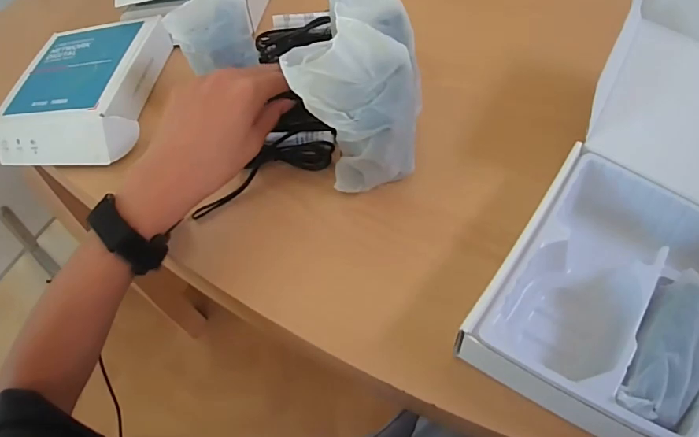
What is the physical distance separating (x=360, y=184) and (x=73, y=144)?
29.2cm

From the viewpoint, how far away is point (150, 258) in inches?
12.66

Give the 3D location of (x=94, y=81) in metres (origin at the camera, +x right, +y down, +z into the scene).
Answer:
(-0.268, -0.133, 0.439)

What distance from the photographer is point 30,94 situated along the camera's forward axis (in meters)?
0.451

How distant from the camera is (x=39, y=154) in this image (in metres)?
0.438

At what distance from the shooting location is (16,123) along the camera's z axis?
430 millimetres

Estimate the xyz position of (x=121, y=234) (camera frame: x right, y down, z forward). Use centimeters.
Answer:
(-14.8, 1.6, 29.1)

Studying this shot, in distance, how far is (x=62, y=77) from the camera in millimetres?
458

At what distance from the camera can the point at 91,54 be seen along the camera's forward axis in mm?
473

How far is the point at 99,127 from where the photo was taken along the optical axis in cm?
41.4

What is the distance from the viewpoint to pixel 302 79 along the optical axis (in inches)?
11.64

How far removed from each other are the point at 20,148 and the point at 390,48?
1.368 feet

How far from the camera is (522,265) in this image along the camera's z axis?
287 millimetres

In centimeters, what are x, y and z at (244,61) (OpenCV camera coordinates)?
(-9.4, -13.7, 40.4)
